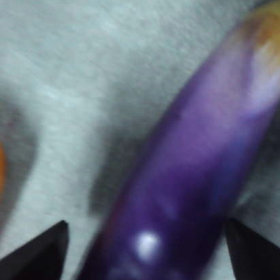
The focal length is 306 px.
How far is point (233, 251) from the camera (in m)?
0.11
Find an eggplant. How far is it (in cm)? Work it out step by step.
Pixel: (196, 184)
Edge pixels: (150, 134), (245, 178)
Size in pixels = √((245 − 150)² + (178 − 134)²) = 105 px
True size ≈ 3.4 cm
Depth = focal length × true size / size in pixels = 306 × 3.4 / 105 = 9.9 cm
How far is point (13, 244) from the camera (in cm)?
15.3
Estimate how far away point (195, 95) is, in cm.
9.5
